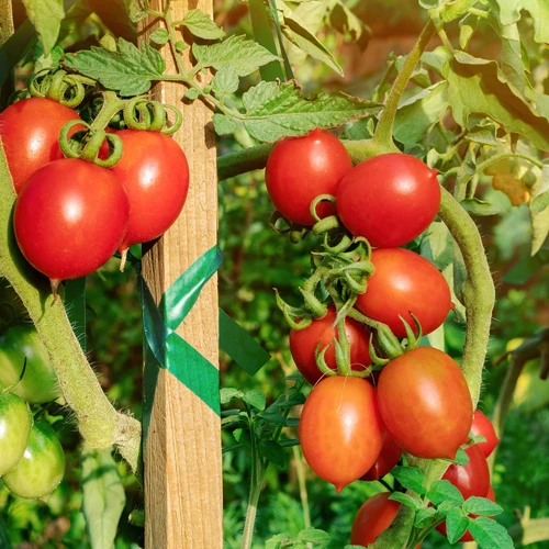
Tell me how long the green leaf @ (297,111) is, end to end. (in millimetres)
68

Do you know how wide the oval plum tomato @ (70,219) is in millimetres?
54

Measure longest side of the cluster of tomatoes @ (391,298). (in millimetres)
188

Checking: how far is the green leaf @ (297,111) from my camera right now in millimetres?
585

